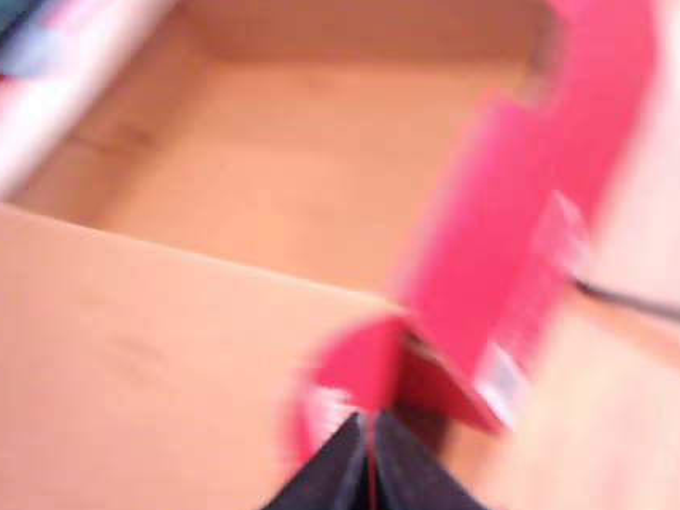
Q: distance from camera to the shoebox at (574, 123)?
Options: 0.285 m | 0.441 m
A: 0.285 m
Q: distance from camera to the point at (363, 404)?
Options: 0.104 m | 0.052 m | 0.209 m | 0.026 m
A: 0.209 m
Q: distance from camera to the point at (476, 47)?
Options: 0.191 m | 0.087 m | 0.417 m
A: 0.417 m
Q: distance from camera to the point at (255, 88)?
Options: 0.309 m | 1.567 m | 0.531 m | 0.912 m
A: 0.531 m
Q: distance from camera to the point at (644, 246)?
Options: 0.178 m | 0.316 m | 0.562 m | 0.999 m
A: 0.316 m
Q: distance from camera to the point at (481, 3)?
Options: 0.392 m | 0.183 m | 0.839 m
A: 0.392 m
